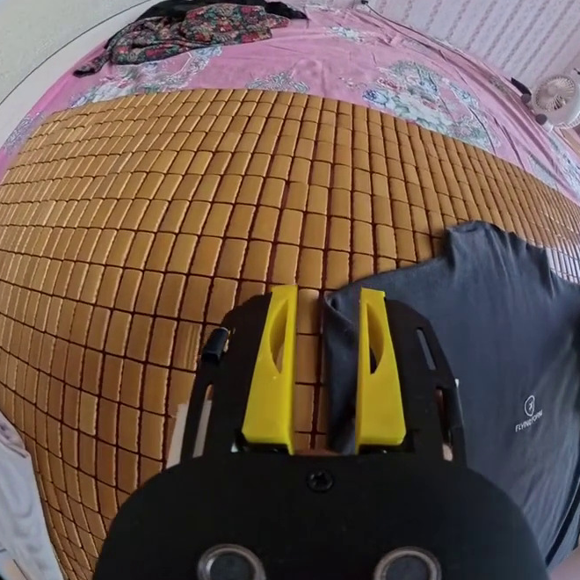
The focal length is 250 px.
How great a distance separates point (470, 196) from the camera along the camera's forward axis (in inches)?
12.21

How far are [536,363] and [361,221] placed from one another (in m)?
0.318

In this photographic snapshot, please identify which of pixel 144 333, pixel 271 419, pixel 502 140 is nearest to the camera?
pixel 271 419

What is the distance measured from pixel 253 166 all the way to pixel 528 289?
0.432 m

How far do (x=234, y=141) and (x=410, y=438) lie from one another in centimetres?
36.7

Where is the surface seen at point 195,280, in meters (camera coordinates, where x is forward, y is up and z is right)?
(0.238, 0.009, -0.093)

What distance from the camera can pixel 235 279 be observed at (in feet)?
0.791

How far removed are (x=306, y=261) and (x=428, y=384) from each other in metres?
0.193

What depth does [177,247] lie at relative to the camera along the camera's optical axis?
0.816ft

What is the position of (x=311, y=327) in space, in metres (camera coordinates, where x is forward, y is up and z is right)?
(0.228, -0.035, 0.020)

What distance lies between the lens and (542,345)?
0.756ft

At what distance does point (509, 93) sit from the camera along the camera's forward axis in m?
0.554

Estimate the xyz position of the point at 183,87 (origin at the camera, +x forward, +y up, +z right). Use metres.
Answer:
(0.365, 0.385, -0.224)

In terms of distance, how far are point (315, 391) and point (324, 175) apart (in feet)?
0.820

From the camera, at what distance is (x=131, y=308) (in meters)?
0.227

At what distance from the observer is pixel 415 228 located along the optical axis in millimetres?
276

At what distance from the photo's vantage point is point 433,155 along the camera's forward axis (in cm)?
33.6

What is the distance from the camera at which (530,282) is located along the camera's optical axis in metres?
0.262

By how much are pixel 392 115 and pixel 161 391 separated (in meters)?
0.539

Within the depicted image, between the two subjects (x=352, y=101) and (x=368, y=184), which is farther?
(x=352, y=101)

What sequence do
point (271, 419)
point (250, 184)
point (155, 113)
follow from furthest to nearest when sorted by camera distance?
point (155, 113)
point (250, 184)
point (271, 419)

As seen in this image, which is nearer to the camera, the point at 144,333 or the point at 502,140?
the point at 144,333

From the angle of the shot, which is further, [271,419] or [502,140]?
[502,140]
